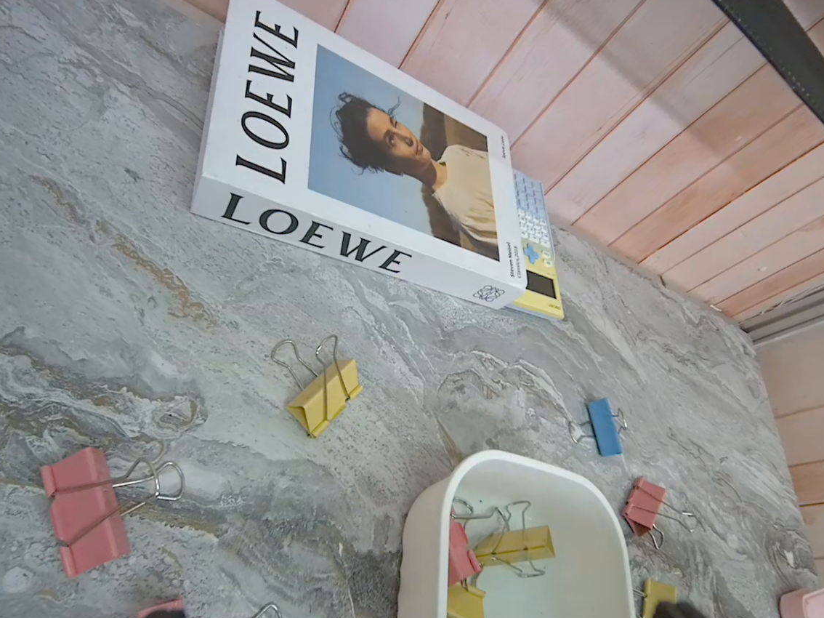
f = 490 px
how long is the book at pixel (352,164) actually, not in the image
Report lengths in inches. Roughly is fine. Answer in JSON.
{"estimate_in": 10}
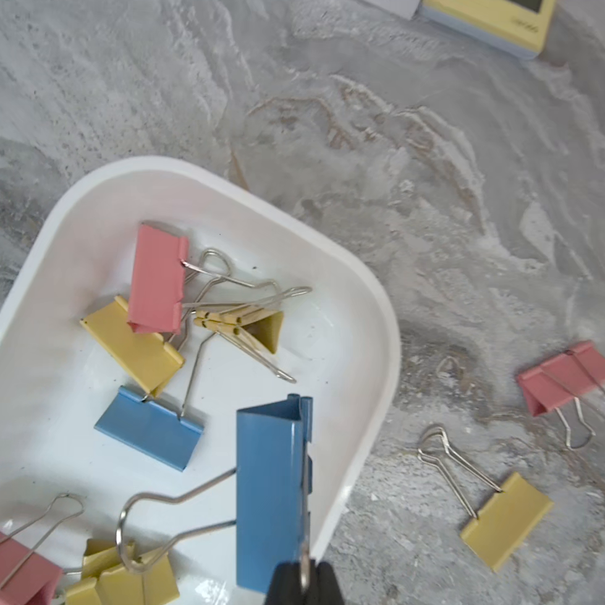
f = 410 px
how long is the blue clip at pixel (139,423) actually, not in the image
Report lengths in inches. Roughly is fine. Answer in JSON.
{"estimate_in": 2}
